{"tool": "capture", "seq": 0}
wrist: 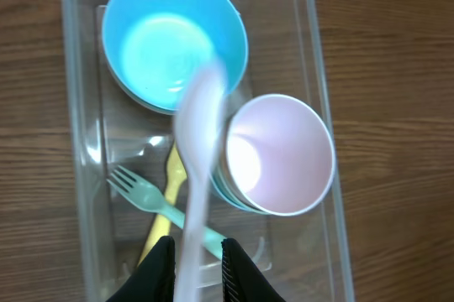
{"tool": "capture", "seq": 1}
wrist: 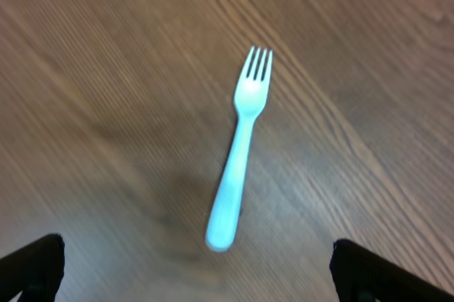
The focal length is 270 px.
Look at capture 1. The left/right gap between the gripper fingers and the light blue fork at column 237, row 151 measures 0.029 m to the right.
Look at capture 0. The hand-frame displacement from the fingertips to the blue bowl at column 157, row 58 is 0.040 m to the left, 0.038 m up and 0.200 m forward.
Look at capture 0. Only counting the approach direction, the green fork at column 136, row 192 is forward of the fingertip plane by 0.142 m.
